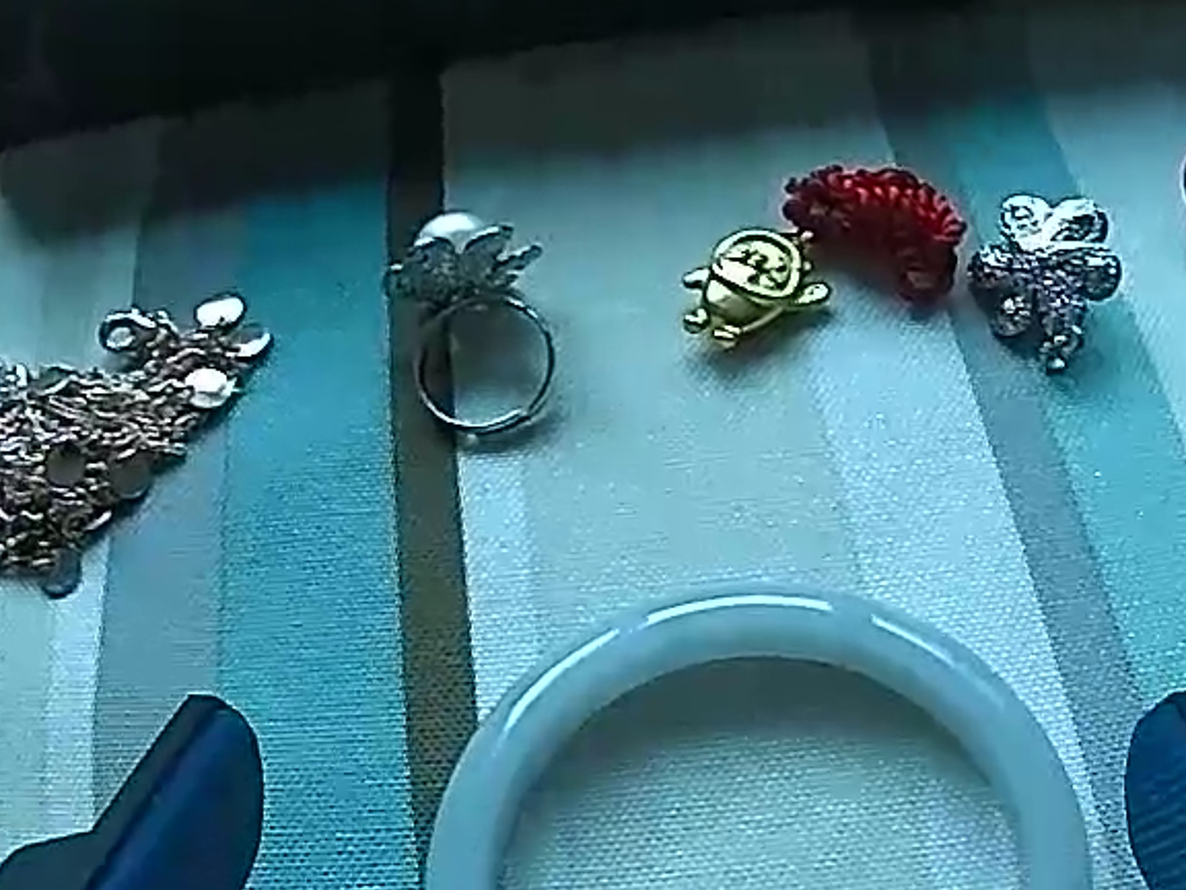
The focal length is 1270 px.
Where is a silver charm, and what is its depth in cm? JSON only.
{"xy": [1047, 256], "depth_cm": 16.3}
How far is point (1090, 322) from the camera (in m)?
0.17
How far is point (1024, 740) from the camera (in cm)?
13.3
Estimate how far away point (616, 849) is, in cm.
13.3
